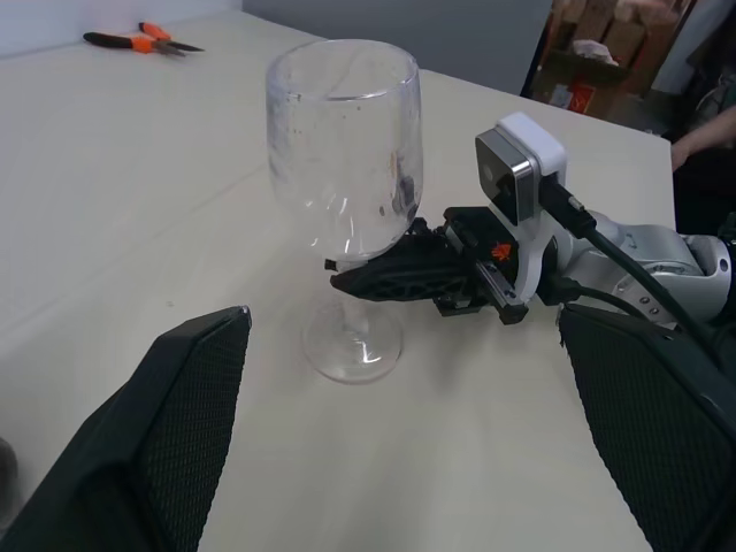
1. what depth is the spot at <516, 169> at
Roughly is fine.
203mm
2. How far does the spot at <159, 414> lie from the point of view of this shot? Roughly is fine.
62mm
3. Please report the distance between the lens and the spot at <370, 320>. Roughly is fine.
313mm
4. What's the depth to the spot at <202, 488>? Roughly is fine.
74mm
